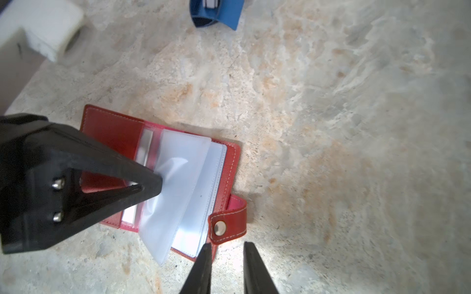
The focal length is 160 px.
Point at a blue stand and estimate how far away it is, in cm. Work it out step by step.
Pixel: (216, 12)
Endpoints: (190, 15), (240, 15)
Size in the image = 240 - 190 = 50 px
Real size: about 4.7 cm
Distance = focal length * real size / size in the image = 160 * 4.7 / 50 = 15.0 cm
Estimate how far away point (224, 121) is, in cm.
15.5
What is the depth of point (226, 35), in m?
0.160
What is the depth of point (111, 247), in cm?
18.2
